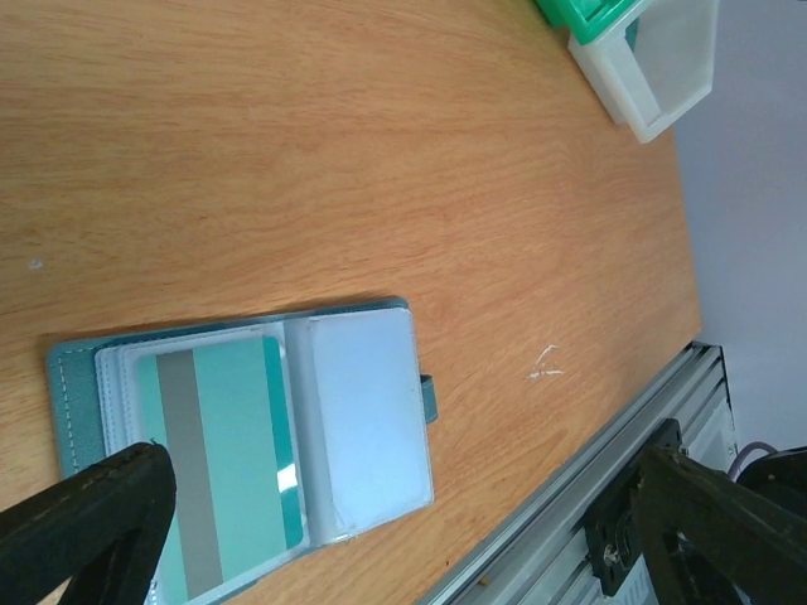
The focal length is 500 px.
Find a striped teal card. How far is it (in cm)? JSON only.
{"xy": [214, 397], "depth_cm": 17.9}
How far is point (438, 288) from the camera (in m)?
0.282
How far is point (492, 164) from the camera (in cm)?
32.6
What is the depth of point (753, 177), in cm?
57.0
